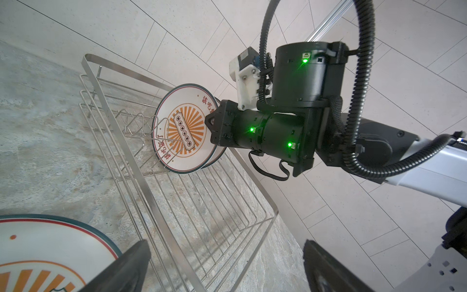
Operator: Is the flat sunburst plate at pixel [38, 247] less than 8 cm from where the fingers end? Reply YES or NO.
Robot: NO
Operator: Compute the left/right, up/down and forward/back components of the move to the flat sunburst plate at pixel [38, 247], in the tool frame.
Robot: 18.7 cm to the left, then 6.2 cm down, then 4.8 cm forward
